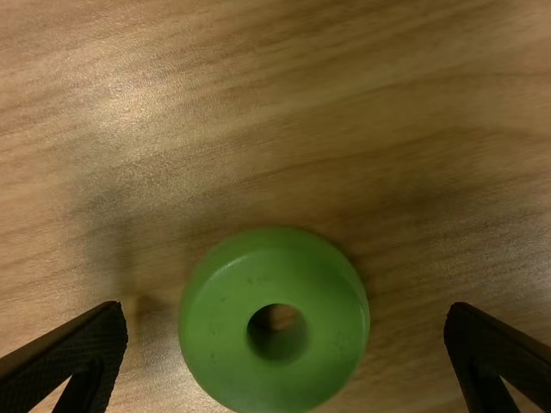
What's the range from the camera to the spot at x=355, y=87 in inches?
~3.9 in
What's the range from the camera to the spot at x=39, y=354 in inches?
~2.4 in
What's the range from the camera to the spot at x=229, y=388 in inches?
~3.5 in
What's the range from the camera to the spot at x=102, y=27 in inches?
~3.6 in
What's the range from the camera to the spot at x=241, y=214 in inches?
~4.0 in
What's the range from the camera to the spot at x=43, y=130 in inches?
~3.7 in
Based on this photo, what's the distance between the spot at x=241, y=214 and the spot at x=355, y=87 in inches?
~2.0 in
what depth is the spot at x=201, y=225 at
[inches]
~4.0 in
